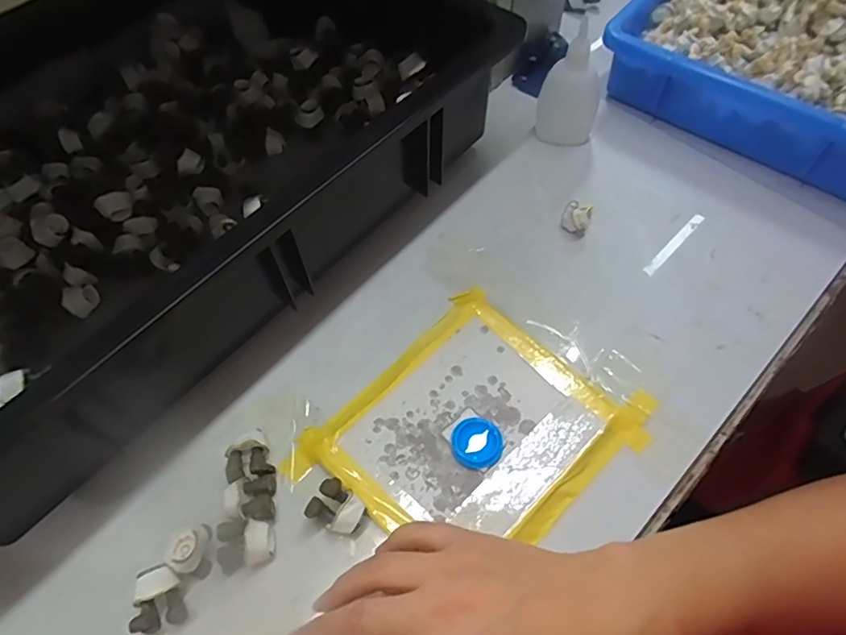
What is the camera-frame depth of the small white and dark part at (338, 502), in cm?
30.6
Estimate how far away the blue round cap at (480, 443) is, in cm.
32.8
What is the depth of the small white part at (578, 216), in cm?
40.9
